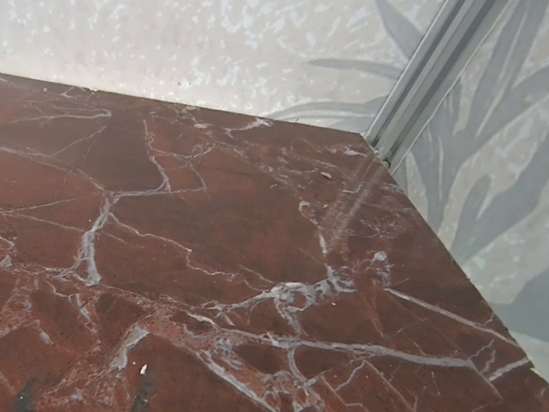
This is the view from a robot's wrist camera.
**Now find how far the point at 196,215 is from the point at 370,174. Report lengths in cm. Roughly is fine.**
Estimated: 19 cm.

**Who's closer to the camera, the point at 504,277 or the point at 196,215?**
That would be the point at 196,215.

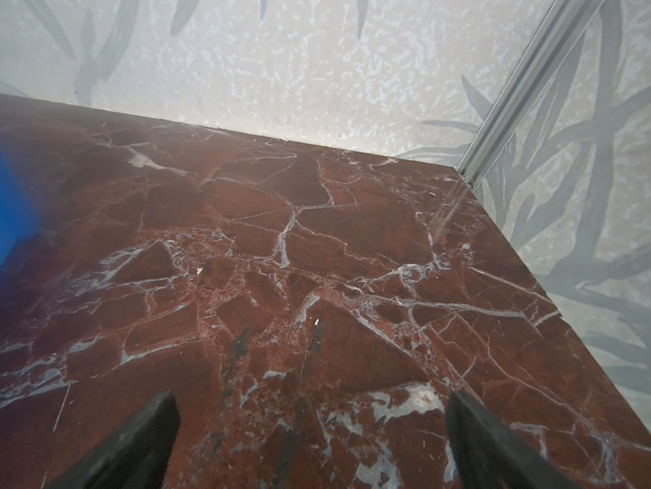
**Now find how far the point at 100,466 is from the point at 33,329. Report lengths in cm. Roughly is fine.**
Estimated: 17 cm.

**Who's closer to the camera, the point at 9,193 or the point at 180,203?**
That would be the point at 9,193.

